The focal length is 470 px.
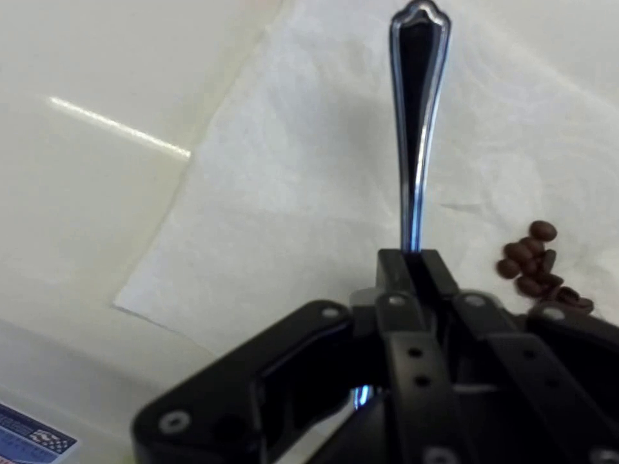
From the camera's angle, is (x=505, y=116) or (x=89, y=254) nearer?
(x=505, y=116)

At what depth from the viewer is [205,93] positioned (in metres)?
0.203

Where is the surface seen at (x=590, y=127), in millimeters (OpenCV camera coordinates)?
(116, -43, 193)

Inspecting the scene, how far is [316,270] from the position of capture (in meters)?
0.208

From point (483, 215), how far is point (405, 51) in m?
0.087

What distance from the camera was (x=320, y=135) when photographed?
20.1 centimetres

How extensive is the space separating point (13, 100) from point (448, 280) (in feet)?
0.648

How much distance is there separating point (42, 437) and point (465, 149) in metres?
0.216

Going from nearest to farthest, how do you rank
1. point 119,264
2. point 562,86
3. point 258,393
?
point 258,393 < point 562,86 < point 119,264

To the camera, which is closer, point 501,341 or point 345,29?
point 501,341

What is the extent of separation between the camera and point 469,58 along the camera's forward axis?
0.193m

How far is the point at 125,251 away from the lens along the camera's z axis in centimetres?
21.4

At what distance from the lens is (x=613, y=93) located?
191 mm

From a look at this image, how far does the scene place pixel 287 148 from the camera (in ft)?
0.664

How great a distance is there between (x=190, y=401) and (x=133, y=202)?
141 mm

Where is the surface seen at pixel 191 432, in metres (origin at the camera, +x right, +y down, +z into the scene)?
(-0.020, 0.035, 0.082)

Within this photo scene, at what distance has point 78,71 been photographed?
0.206m

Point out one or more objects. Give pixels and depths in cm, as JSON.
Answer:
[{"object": "napkin", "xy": [291, 206], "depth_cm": 20.5}, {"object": "silver spoon", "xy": [417, 116], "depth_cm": 14.7}]
